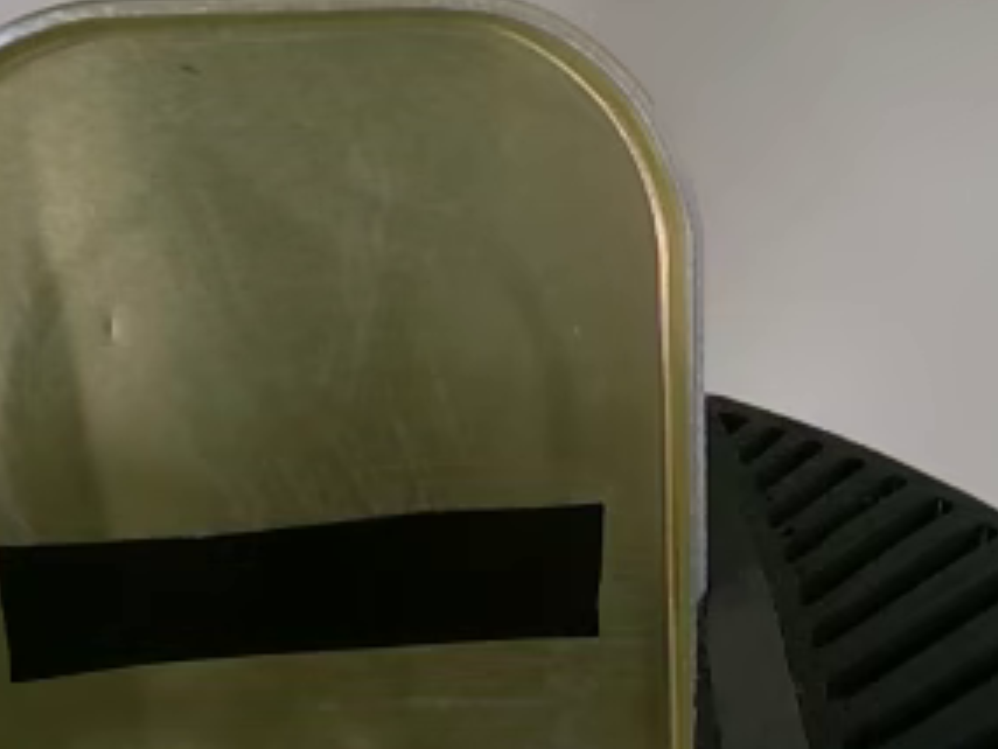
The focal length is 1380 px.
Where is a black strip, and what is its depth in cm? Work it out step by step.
Position in the image: (302, 589)
Endpoints: (2, 614), (599, 567)
Size in pixels = sqrt((599 - 2)**2 + (614 - 567)**2) = 599 px
Real size ~ 4.0 cm
Depth = focal length * real size / size in pixels = 1380 * 4.0 / 599 = 9.2 cm
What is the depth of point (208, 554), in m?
0.092
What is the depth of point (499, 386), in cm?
9.2
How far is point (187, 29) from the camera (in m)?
0.088
